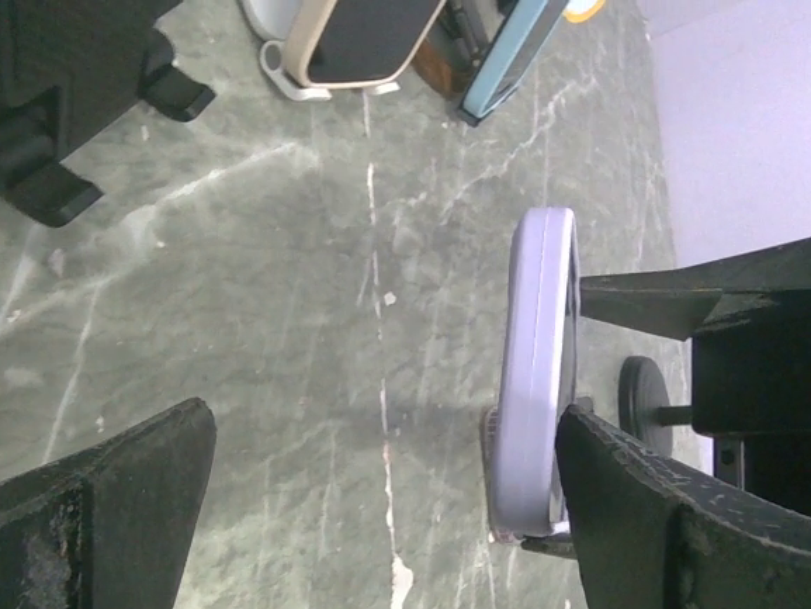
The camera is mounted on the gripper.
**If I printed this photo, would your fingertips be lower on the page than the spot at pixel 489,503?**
No.

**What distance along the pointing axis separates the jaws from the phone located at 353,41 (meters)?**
The phone located at 353,41: 0.148 m.

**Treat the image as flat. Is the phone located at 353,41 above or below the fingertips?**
The phone located at 353,41 appears above the fingertips in the image.

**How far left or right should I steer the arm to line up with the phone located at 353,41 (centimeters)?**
From here, 1.6 cm left.

